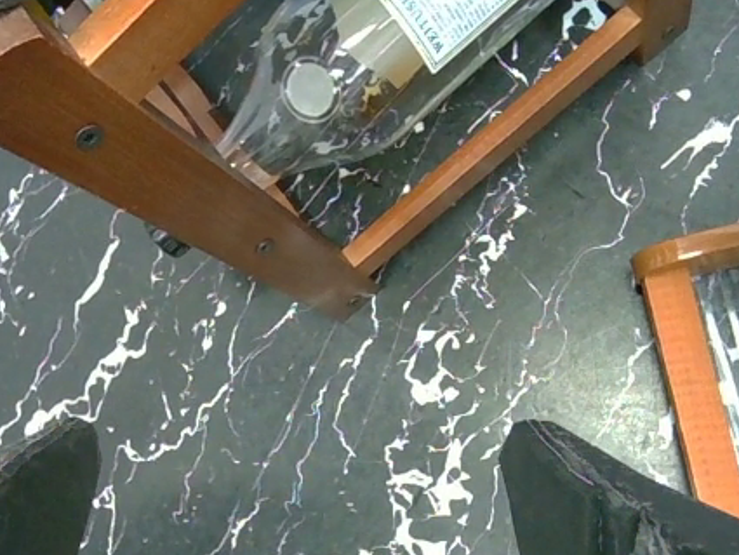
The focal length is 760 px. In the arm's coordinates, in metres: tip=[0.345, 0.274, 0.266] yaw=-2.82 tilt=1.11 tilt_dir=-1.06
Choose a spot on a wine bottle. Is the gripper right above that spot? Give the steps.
Wine bottle: pixel (393, 21)
Where the gripper would land: (502, 473)
Gap right in the image ≈ -0.025 m
Gap up in the image ≈ 0.202 m
Image right, in the arm's axes = (cos(yaw), sin(yaw)) = (cos(-2.82), sin(-2.82)) = (-0.949, -0.316)
Image up, in the arm's axes = (-sin(yaw), cos(yaw)) = (0.316, -0.949)
Move = gap right * image right + gap up * image up = -0.025 * (-0.949, -0.316) + 0.202 * (0.316, -0.949) = (0.088, -0.184) m
Goal = tip + move = (0.345, 0.274) + (0.088, -0.184) = (0.433, 0.090) m
Distance to move = sqrt(0.088^2 + (-0.184)^2) = 0.204 m
Lined up (within 0.02 m)? 0.204 >= 0.02, so no
